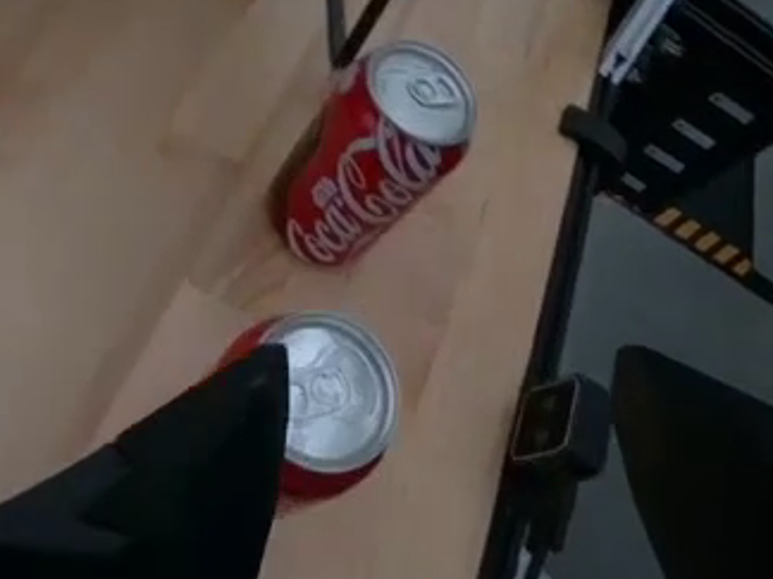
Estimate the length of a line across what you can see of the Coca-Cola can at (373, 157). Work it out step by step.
Real size ≈ 5.8 cm
Edge pixels: (325, 104), (413, 201)
Apparent size = √((413 - 325)² + (201 - 104)²) = 131 px
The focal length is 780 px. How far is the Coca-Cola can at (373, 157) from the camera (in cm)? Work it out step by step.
Distance = focal length × real size / apparent size = 780 × 5.8 / 131 = 34.5 cm
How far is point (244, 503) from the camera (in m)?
0.084
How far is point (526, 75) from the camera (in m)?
0.567
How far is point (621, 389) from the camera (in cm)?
10.2
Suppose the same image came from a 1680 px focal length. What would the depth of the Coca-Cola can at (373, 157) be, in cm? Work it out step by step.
Distance = focal length × real size / apparent size = 1680 × 5.8 / 131 = 74.4 cm
